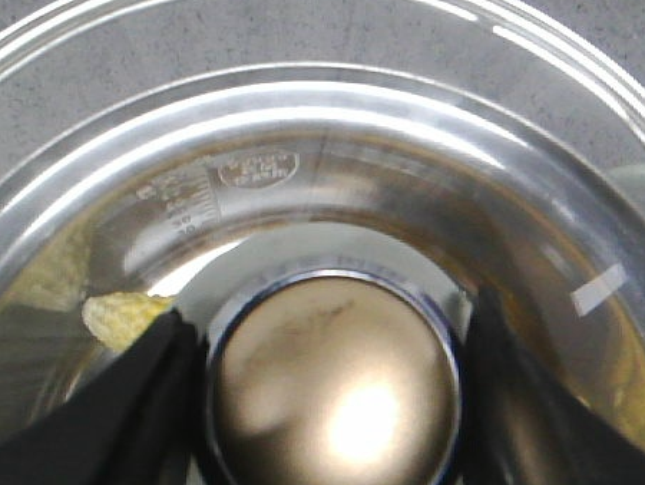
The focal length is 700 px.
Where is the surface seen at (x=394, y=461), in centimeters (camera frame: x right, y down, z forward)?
(1.1, 3.2, 10.5)

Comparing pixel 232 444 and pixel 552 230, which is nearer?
pixel 232 444

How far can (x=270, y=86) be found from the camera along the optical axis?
8.73 inches

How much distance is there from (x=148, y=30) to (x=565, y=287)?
278mm

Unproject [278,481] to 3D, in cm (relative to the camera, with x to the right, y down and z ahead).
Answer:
(-0.6, 3.5, 10.5)

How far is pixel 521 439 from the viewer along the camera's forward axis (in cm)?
9.3

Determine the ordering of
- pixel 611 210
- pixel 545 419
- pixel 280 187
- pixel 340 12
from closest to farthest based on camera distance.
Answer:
pixel 545 419
pixel 611 210
pixel 280 187
pixel 340 12

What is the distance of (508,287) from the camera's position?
0.238 m

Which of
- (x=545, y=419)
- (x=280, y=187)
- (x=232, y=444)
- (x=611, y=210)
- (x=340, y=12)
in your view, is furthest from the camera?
(x=340, y=12)

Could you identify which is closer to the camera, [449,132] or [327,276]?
[327,276]

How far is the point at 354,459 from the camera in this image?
0.105 m

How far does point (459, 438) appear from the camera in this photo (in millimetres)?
107

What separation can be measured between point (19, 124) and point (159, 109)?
0.185 meters

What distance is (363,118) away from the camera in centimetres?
22.5

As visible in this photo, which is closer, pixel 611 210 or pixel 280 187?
pixel 611 210

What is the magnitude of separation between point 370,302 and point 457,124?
127 mm

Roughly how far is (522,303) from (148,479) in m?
0.168

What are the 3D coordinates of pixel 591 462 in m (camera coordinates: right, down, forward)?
(0.030, 0.024, 0.078)

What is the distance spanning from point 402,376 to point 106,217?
0.151 meters

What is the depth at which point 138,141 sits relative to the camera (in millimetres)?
223

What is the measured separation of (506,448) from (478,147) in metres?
0.142

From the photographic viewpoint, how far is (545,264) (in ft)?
0.754

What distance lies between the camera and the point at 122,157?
0.223m
